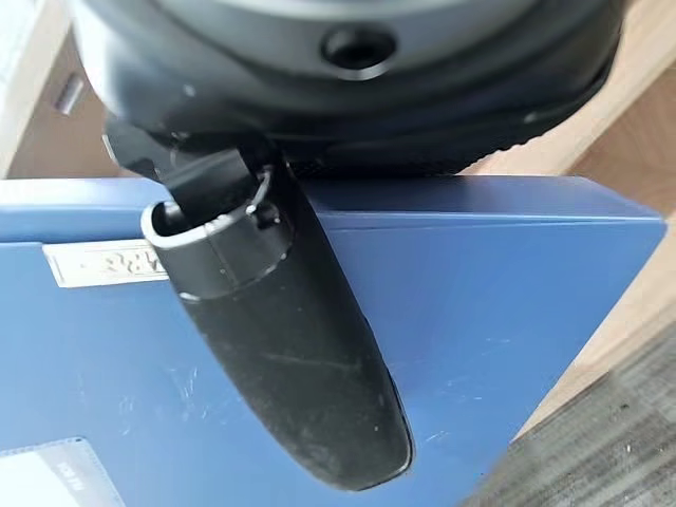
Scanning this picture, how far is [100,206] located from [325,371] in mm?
60

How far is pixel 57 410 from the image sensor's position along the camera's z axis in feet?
0.345

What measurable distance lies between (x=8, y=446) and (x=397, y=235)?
5.97 inches

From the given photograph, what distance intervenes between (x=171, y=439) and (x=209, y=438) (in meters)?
0.014

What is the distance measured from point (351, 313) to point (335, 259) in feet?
0.041

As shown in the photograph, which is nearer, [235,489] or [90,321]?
[90,321]

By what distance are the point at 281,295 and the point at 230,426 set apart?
9.4 centimetres

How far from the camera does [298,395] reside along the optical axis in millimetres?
70

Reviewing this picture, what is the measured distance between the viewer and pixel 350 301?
0.232 ft

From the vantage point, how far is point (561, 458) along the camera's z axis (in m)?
0.548

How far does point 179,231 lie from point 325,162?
3.3 cm

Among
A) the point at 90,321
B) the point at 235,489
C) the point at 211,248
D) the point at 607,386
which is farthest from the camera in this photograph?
the point at 607,386

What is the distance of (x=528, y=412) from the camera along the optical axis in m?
0.134

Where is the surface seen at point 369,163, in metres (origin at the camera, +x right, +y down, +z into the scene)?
(0.007, -0.022, 0.070)

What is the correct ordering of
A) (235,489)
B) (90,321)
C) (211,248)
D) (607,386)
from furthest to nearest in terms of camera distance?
(607,386), (235,489), (90,321), (211,248)

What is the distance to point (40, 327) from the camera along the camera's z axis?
81 mm

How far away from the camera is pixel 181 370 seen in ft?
0.326

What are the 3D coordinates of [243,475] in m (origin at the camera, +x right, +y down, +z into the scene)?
(-0.043, 0.097, 0.147)

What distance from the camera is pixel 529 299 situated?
0.098m

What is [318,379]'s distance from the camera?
2.73 inches

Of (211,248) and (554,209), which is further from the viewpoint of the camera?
(554,209)

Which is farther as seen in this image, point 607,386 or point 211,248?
point 607,386

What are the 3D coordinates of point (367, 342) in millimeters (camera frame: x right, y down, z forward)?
(7, 18, 74)
